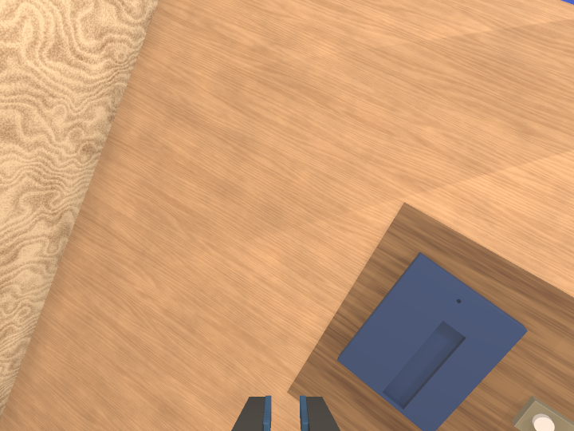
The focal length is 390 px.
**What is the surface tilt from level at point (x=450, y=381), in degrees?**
0

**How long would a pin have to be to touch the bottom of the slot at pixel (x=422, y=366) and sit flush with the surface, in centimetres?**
1

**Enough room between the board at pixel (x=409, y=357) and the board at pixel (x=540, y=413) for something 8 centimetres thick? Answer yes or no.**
No

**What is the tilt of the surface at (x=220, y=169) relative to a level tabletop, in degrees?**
0

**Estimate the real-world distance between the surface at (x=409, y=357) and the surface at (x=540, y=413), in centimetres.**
14

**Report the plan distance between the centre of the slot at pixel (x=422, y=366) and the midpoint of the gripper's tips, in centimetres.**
12

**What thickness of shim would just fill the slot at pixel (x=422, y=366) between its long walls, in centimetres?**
3

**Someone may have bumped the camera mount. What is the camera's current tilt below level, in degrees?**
71

